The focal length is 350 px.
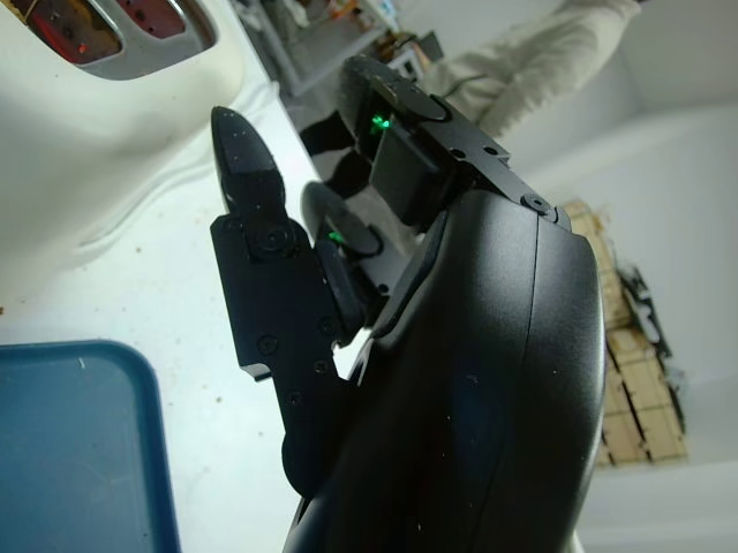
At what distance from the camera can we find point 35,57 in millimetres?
75

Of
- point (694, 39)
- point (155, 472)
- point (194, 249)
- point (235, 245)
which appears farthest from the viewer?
point (694, 39)

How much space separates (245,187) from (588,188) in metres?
3.47

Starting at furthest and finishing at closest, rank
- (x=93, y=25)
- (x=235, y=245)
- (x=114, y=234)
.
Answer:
(x=114, y=234) > (x=93, y=25) > (x=235, y=245)

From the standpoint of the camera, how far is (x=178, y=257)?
0.928ft

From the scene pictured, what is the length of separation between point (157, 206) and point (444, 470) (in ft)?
0.99

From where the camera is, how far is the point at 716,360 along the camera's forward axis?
106.45 inches

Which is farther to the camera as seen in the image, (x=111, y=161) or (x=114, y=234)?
(x=114, y=234)

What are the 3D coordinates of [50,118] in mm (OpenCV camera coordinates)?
(-70, -35, 77)

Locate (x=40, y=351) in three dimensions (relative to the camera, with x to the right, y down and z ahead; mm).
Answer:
(-170, 43, 183)

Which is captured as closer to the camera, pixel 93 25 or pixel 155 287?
pixel 93 25

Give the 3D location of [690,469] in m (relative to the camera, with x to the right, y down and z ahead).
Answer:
(2.601, 1.553, 2.637)

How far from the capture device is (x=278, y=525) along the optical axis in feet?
0.89

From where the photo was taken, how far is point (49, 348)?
0.608 feet

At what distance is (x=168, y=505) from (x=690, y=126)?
12.427 ft

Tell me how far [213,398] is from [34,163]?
223mm

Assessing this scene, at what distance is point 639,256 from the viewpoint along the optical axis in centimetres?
279.9

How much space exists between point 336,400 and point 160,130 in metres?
0.10

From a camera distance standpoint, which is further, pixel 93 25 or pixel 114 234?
pixel 114 234

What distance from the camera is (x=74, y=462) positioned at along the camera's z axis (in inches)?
7.12

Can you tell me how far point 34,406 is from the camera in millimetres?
175

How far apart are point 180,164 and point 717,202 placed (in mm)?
3691

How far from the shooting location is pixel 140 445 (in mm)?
209
